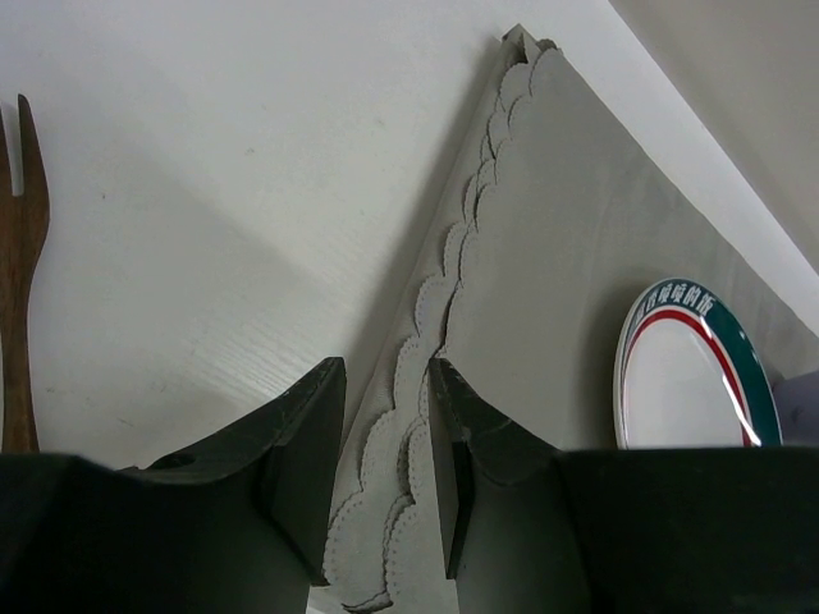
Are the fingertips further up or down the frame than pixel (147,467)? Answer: Up.
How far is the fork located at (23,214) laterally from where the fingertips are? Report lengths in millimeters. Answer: Left: 122 millimeters.
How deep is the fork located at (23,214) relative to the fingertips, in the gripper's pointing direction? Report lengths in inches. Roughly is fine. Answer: 2 inches.
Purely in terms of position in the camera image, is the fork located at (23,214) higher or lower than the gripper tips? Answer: Higher.
